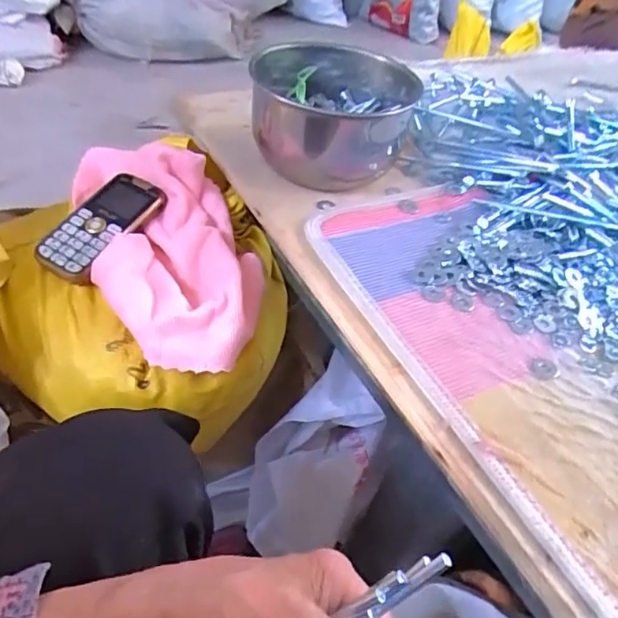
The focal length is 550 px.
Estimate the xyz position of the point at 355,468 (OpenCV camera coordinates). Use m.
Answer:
(0.051, 0.174, 0.602)

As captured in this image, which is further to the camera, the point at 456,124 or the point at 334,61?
the point at 456,124

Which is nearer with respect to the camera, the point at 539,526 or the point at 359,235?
the point at 539,526

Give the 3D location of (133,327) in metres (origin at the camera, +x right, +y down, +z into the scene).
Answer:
(-0.149, 0.016, 0.467)

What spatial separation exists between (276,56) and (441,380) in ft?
1.350

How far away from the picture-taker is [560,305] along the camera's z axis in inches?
18.15

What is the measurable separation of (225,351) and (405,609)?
238 millimetres

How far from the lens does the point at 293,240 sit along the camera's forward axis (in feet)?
1.577

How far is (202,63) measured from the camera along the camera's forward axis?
1.995 m

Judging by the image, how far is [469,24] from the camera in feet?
4.655

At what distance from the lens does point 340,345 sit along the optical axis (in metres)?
0.521

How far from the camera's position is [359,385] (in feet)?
1.906

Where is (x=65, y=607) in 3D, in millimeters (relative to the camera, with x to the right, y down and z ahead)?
(-112, 138, 254)

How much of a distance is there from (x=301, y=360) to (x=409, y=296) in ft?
0.730

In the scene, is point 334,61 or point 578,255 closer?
point 578,255

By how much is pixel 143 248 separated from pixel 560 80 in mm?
764

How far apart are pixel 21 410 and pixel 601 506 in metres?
0.481

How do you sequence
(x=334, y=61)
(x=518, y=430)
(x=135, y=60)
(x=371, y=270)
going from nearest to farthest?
1. (x=518, y=430)
2. (x=371, y=270)
3. (x=334, y=61)
4. (x=135, y=60)

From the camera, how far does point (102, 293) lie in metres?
0.483

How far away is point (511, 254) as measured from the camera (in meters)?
0.487

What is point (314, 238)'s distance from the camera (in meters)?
0.482

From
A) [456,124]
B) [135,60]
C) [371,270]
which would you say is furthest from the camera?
[135,60]

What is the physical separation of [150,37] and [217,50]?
11.15 inches
